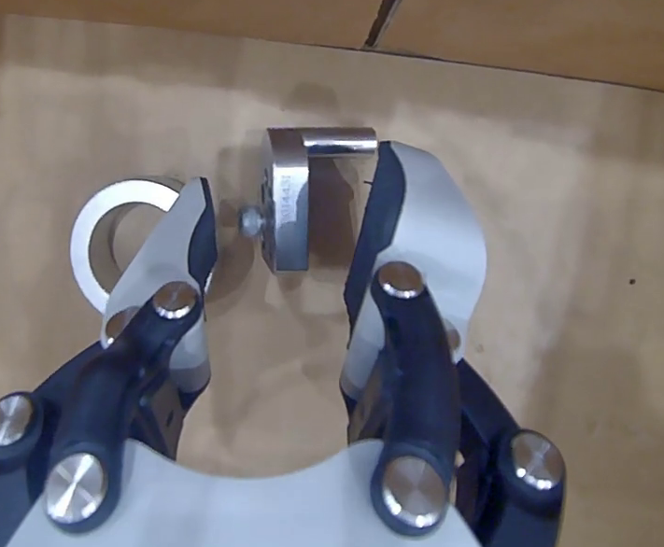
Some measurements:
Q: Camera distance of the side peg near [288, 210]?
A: About 12.1 centimeters.
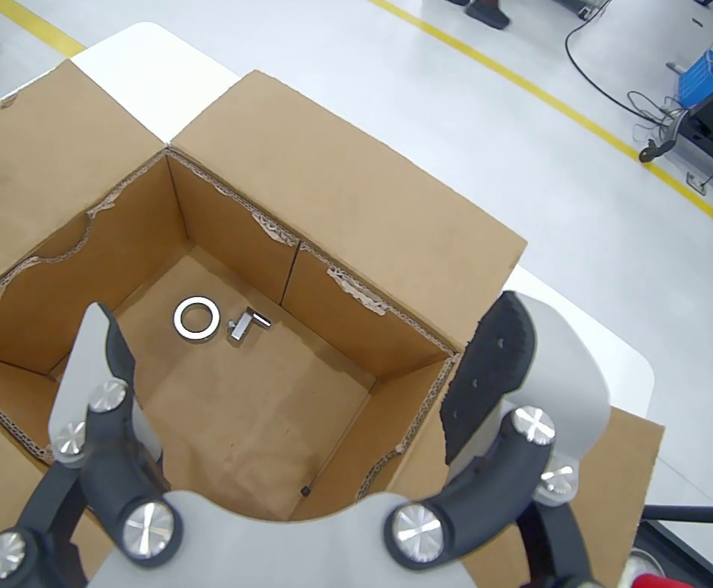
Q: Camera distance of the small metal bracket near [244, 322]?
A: About 38.1 centimeters.
